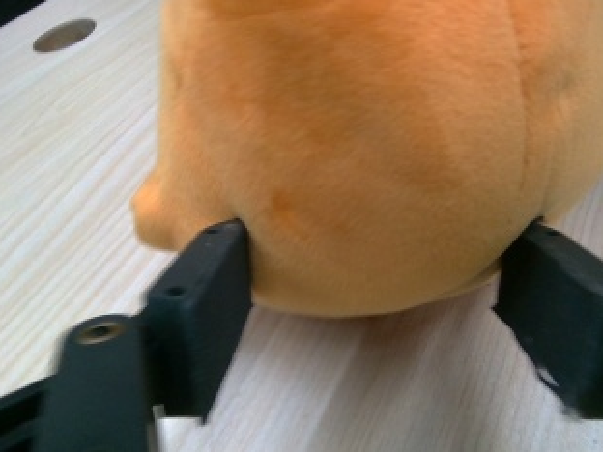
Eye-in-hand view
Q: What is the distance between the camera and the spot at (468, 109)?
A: about 6.8 centimeters
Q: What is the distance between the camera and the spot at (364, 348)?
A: about 13.4 centimeters
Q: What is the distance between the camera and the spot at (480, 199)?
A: about 7.4 centimeters
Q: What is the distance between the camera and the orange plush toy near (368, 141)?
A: about 7.3 centimeters
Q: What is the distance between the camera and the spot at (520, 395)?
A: about 11.4 centimeters
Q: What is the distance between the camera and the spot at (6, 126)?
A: about 27.3 centimeters
